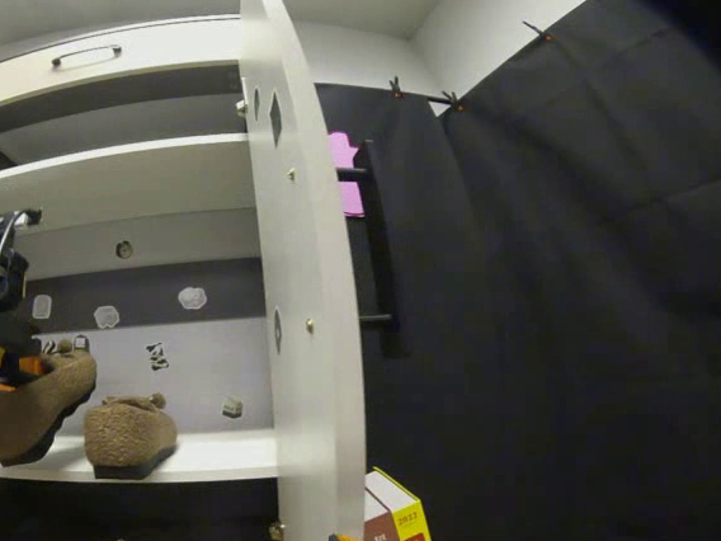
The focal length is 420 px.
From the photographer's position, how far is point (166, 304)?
66.1 cm

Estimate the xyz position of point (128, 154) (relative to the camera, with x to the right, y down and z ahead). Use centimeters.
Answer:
(-29.5, -19.8, 47.1)

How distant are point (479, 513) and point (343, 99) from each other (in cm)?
127.2

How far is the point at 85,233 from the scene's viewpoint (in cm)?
64.6

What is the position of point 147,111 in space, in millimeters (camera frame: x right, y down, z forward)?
(-325, -332, 580)

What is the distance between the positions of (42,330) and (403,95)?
1.194 metres

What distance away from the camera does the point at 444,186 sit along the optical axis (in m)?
1.052

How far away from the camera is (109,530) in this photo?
428 millimetres

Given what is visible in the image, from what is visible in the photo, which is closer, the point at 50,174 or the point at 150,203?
the point at 50,174

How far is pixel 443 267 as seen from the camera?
96.5 centimetres

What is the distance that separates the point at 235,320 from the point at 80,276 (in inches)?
12.41

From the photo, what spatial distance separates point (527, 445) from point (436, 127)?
3.169ft

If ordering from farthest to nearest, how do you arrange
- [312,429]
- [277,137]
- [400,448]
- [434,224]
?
[434,224] > [400,448] > [277,137] > [312,429]

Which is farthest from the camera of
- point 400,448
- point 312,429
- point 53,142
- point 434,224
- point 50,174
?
point 434,224

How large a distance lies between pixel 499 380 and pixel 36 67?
116.2 cm

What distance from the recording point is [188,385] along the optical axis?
2.074 ft

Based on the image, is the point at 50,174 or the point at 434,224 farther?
the point at 434,224

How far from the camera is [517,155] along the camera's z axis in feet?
3.127

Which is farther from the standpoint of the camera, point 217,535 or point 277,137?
point 217,535

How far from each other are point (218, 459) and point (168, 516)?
11.88 inches

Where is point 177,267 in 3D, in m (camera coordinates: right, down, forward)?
(-0.330, -0.014, 0.685)

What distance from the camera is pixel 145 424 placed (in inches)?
13.92

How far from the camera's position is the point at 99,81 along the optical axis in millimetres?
460
